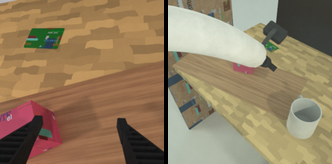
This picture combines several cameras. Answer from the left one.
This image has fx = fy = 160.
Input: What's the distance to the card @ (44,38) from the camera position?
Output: 0.350 m.
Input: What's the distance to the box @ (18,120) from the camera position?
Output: 0.202 m.
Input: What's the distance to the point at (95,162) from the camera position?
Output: 0.219 m.
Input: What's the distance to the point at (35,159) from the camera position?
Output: 0.245 m.
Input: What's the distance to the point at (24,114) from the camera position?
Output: 0.202 m.
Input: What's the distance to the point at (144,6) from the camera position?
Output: 0.308 m.
